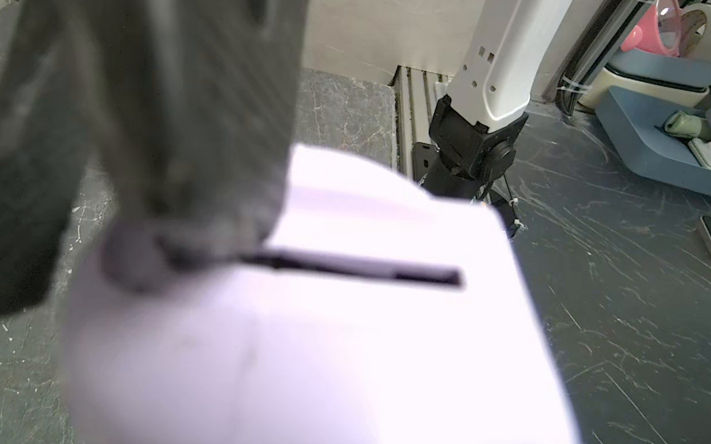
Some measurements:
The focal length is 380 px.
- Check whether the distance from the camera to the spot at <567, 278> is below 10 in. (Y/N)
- N.
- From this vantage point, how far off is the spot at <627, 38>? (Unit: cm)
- 70.8 cm.
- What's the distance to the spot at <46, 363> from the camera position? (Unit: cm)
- 29.1 cm.
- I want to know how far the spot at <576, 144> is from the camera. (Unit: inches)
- 27.8 in.
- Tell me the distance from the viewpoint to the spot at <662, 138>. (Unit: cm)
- 76.1 cm.
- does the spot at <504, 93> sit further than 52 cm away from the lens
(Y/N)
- N.
